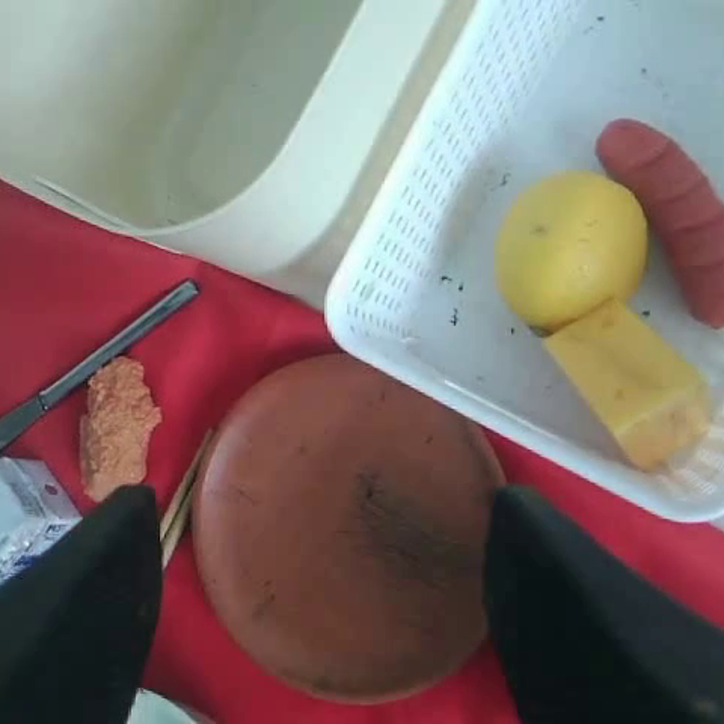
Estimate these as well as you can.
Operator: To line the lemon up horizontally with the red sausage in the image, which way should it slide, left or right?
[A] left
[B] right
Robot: [B]
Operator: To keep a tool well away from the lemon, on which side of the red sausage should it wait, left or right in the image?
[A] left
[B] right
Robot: [B]
